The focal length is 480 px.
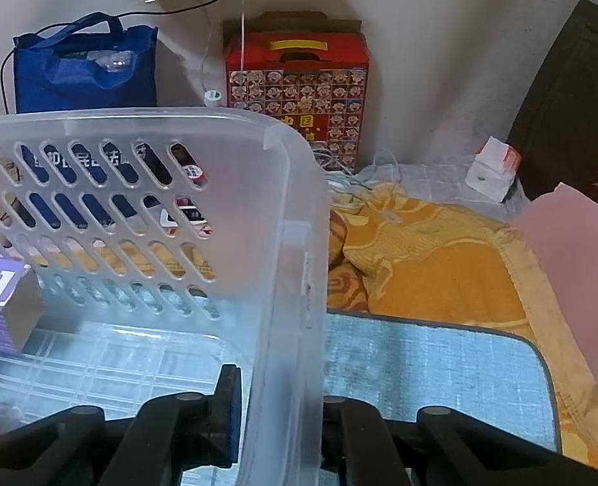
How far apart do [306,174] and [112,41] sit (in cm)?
69.7

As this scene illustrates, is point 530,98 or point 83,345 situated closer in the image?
point 83,345

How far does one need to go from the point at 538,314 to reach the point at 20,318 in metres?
0.539

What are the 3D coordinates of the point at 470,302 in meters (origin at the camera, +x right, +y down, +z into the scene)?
(0.203, 0.068, 0.537)

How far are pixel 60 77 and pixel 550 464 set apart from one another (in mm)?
733

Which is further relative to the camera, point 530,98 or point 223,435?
point 530,98

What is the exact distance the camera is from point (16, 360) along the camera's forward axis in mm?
200

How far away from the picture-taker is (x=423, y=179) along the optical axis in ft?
3.126

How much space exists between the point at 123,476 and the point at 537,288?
58.9cm

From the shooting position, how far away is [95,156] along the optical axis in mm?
174

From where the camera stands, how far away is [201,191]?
0.179 metres

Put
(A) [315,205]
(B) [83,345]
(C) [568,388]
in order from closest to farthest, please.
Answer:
(A) [315,205] < (B) [83,345] < (C) [568,388]

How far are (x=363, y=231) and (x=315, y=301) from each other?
0.571 metres

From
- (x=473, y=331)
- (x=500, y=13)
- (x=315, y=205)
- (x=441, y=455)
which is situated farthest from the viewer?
(x=500, y=13)

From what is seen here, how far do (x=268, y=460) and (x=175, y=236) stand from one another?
0.128 m

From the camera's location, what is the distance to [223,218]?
0.611 feet

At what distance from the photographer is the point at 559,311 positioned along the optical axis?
20.64 inches

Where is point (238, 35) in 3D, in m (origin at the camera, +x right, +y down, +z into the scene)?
(-0.100, -0.362, 0.772)

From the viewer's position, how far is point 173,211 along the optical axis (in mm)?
183

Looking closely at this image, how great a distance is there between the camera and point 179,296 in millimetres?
219

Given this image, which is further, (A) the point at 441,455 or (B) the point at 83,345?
(B) the point at 83,345

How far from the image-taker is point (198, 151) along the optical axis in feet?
0.565

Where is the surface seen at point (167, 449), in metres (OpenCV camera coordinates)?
(-0.021, 0.033, 0.070)
